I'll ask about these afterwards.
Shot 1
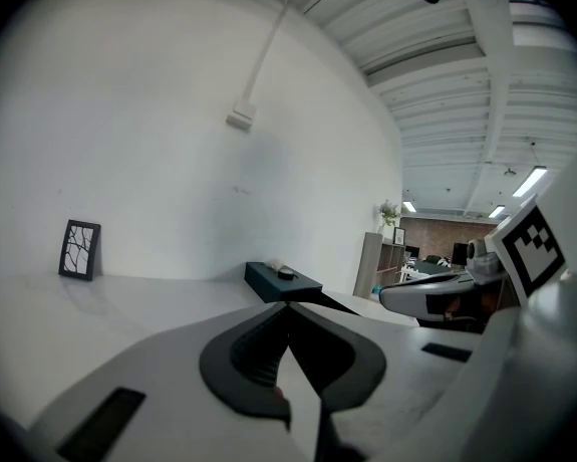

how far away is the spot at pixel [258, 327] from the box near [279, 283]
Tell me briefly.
328 millimeters
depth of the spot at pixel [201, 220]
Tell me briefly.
428 millimeters from the camera.
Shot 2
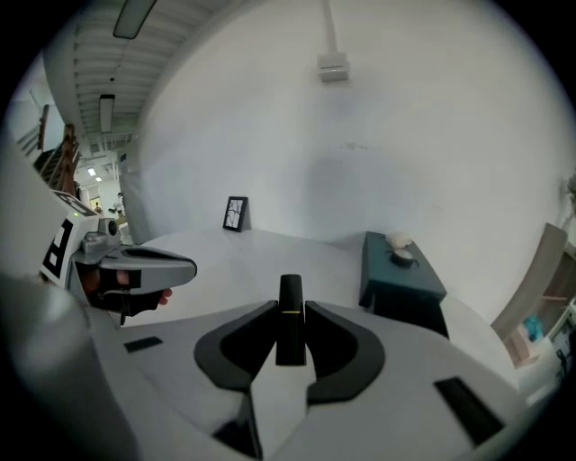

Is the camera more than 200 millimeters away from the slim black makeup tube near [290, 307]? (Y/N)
N
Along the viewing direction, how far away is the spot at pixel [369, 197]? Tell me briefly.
353 millimeters from the camera.
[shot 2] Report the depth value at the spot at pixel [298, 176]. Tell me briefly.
Estimated at 427 millimeters.
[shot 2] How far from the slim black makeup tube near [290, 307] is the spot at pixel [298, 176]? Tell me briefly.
Close to 411 millimeters.
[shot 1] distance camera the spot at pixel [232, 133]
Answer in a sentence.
That's 444 millimeters.
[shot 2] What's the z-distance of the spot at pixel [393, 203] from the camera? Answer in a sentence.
The spot at pixel [393, 203] sits about 326 millimeters away.
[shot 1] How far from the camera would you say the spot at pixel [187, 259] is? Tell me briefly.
Around 412 millimeters.
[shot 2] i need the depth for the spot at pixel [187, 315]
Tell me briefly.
Close to 190 millimeters.
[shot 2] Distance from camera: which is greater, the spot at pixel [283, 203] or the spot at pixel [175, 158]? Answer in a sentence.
The spot at pixel [175, 158] is deeper.
